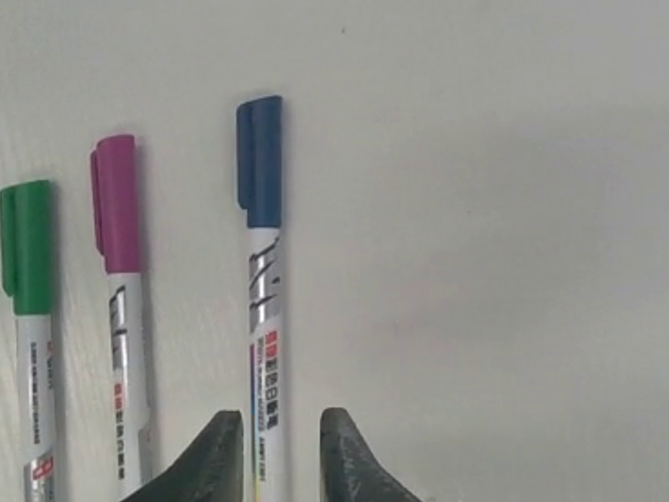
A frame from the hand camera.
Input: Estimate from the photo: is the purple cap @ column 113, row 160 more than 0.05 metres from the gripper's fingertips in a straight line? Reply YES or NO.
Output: YES
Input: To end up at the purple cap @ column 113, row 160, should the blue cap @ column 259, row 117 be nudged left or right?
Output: left
